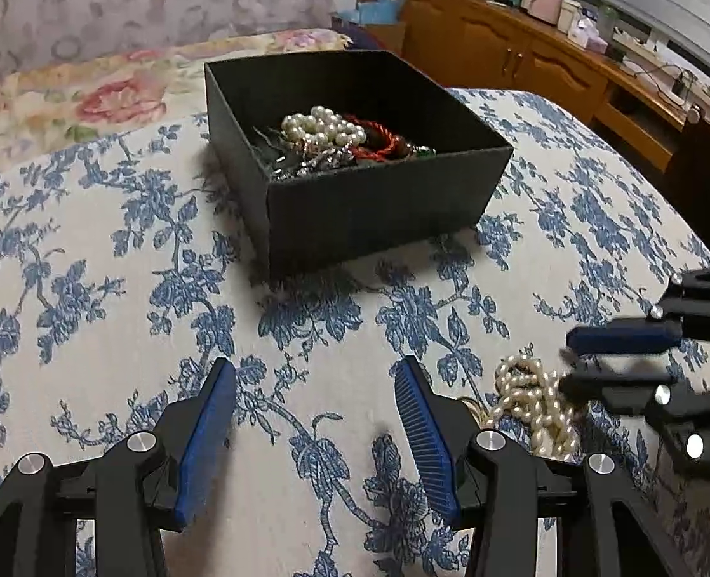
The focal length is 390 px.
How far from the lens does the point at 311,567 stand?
106mm

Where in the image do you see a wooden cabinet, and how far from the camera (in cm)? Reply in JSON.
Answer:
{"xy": [509, 40], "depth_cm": 121.0}

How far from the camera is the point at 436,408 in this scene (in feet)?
0.315

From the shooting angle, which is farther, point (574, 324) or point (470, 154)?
point (574, 324)

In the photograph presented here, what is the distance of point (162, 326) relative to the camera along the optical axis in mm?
150

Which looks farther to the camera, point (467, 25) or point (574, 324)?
point (467, 25)

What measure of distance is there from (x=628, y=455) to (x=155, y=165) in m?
0.311

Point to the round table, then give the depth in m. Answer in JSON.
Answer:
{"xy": [64, 281], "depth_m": 0.151}

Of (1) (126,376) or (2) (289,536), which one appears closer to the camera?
(2) (289,536)

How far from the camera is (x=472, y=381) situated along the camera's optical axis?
16.0cm

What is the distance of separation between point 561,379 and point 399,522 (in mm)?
92

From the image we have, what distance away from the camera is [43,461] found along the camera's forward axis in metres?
0.059

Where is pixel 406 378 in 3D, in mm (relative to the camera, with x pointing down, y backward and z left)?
(26, -113, -15)

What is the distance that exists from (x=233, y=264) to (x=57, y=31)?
1.985m

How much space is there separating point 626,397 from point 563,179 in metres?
0.209

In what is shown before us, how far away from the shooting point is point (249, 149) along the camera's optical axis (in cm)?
13.9

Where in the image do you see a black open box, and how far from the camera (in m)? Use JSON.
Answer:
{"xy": [369, 205], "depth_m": 0.160}

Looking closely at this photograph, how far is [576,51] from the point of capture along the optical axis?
1.001 m

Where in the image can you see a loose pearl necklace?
(534, 402)

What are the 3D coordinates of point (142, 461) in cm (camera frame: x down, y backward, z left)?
(3.6, -6.6, 4.3)

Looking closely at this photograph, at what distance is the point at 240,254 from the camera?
0.590 ft
